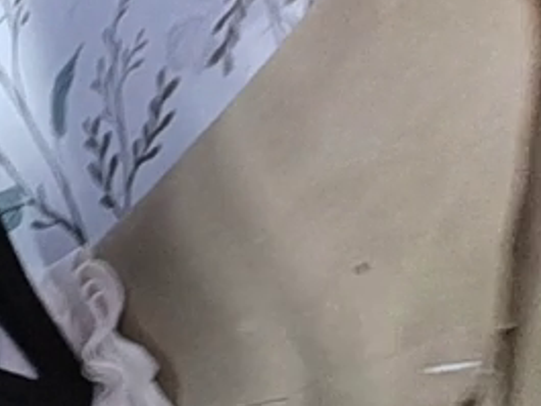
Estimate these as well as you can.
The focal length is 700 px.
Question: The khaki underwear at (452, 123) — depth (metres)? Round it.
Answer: around 0.12 m

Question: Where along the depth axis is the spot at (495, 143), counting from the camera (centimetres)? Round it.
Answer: around 12 cm

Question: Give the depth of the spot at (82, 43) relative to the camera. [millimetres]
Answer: around 203 mm

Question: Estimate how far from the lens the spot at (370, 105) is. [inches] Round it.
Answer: around 5 in

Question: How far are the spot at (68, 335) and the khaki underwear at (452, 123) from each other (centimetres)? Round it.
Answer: around 11 cm

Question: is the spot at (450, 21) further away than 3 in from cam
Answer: yes

